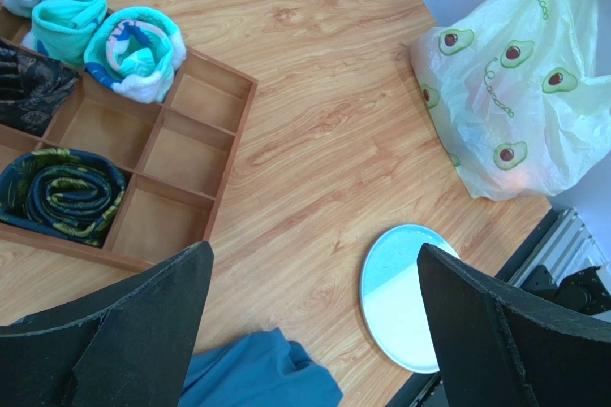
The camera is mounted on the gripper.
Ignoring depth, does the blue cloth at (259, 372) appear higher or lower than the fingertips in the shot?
Lower.
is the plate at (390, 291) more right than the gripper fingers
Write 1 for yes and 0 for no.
1
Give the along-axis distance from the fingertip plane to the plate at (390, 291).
0.159 m.
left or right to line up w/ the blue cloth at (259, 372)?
Left.
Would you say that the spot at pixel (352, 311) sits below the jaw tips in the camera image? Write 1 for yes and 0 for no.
1.
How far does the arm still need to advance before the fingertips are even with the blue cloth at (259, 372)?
0.026 m.
